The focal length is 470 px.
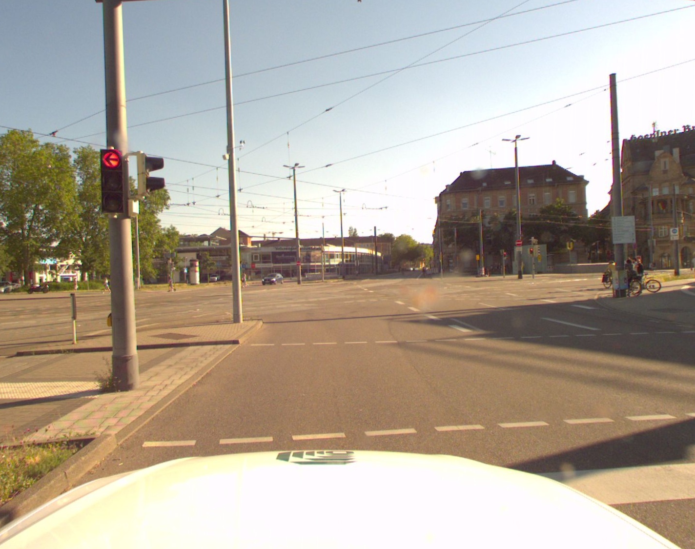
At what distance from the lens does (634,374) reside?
7262 millimetres

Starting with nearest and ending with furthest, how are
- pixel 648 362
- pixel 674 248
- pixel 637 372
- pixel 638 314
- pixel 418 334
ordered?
pixel 637 372
pixel 648 362
pixel 418 334
pixel 638 314
pixel 674 248

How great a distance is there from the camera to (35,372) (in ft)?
24.7

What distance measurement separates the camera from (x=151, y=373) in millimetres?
7172

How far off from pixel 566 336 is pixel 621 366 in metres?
3.61

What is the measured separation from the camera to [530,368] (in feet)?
25.4

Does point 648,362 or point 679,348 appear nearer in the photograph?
point 648,362

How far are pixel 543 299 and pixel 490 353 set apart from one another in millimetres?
15171

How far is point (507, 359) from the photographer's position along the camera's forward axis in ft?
28.2

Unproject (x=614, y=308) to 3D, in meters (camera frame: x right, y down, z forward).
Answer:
(9.90, 1.25, 18.71)

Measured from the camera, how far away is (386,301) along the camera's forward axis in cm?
2258

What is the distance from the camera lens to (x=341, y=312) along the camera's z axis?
17.8m

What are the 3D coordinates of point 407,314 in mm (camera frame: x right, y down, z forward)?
(2029, 1392, 16978)

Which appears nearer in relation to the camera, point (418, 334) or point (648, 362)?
point (648, 362)

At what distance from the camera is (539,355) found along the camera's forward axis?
29.2 feet

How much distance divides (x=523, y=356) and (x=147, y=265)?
2832 inches

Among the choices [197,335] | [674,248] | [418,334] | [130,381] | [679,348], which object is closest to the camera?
[130,381]

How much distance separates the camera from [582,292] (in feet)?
90.8

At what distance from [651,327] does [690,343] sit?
280 cm

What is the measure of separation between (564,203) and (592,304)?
218 ft

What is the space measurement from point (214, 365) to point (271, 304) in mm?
15134

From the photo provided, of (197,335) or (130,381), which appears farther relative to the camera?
(197,335)

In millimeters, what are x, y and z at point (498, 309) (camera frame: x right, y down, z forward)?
(5700, 1305, 18869)
